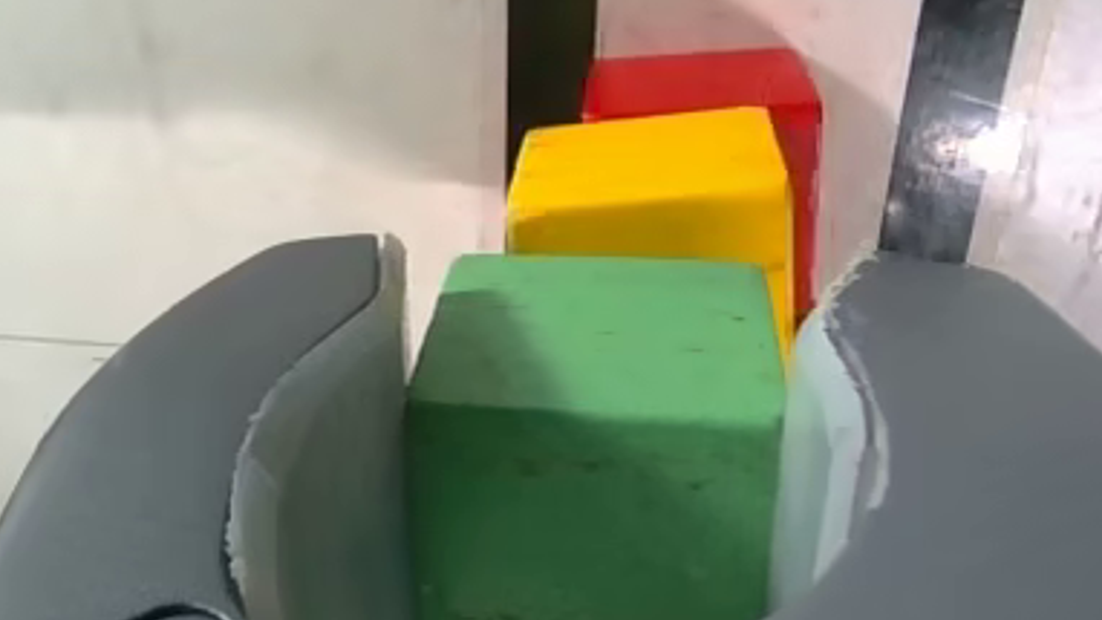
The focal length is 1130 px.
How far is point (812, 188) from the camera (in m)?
0.197
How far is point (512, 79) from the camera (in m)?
0.233
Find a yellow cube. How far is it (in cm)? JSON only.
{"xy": [667, 183], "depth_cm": 16.5}
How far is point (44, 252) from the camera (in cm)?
27.5
